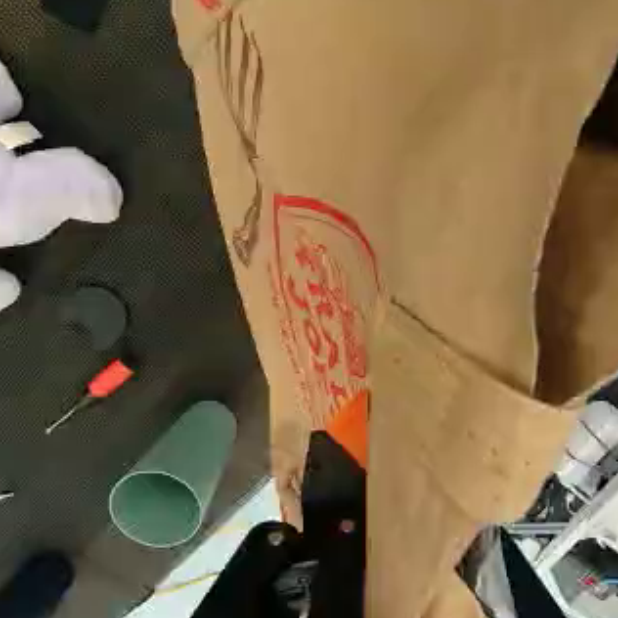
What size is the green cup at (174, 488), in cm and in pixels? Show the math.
Real size ~ 16.1 cm
Edge pixels: (129, 537), (235, 424)
Apparent size = sqrt((235 - 129)**2 + (537 - 424)**2) = 155 px
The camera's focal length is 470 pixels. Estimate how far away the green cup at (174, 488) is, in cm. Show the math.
Depth = focal length * real size / apparent size = 470 * 16.1 / 155 = 48.8 cm
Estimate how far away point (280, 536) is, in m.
0.12
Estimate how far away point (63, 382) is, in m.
0.59
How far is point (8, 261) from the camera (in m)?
0.54
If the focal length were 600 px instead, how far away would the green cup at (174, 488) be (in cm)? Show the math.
Depth = focal length * real size / apparent size = 600 * 16.1 / 155 = 62.3 cm
